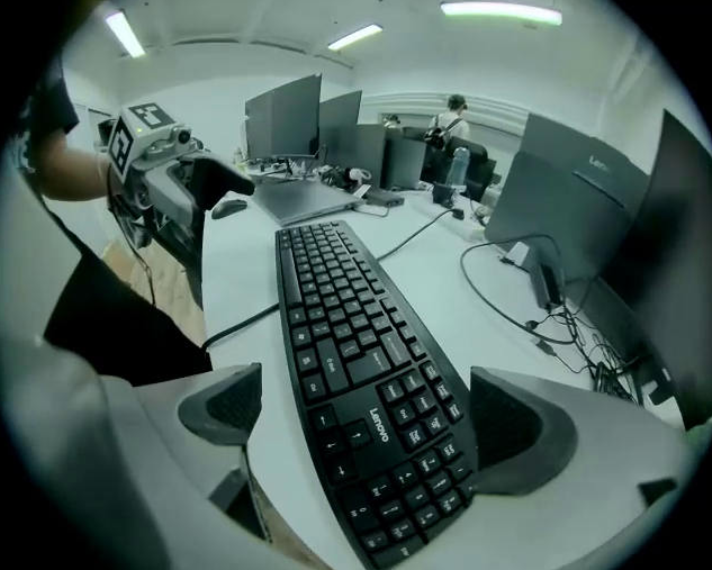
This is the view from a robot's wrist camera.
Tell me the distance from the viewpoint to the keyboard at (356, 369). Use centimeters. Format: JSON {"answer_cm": 13.7}
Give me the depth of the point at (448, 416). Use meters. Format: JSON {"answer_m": 0.108}
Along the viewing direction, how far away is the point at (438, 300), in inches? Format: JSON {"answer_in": 9.2}
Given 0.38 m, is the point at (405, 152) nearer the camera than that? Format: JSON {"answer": false}
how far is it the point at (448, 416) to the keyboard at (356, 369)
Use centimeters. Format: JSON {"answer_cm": 8.8}
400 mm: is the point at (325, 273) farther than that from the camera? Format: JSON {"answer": false}
